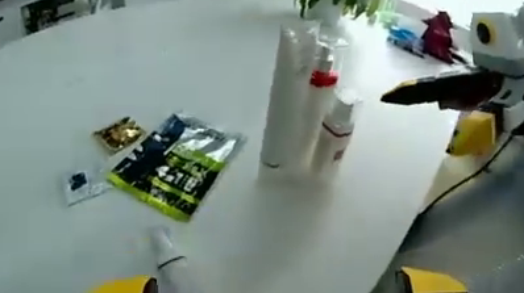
Q1. The small bottle @ (336,129) is how far from the camera?
A1. 11.1 inches

Q2. 0.8 inches of clearance, enough for the small bottle @ (336,129)? True or false?
A2. false

